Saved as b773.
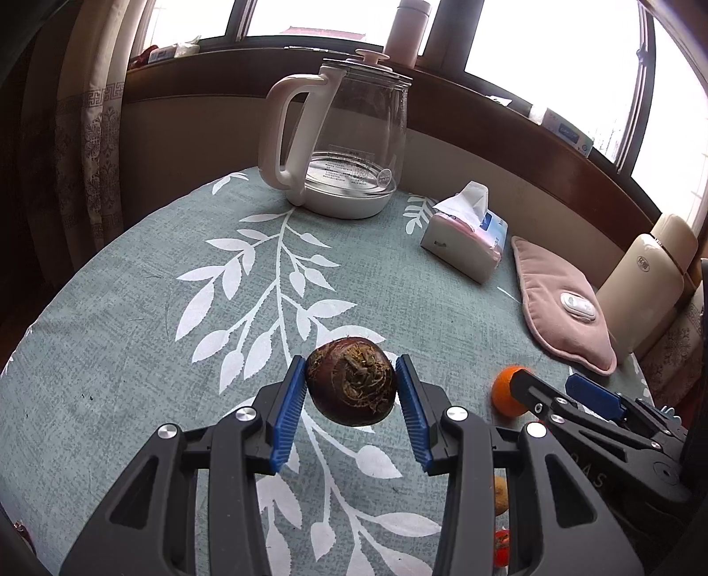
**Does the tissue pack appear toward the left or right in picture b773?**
right

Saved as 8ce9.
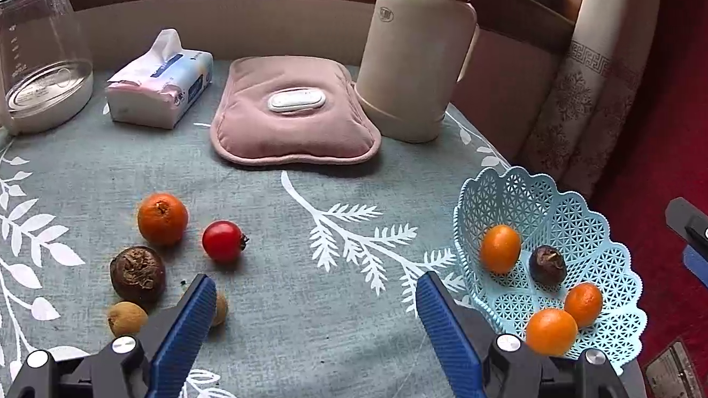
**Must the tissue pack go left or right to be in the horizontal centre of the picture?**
right

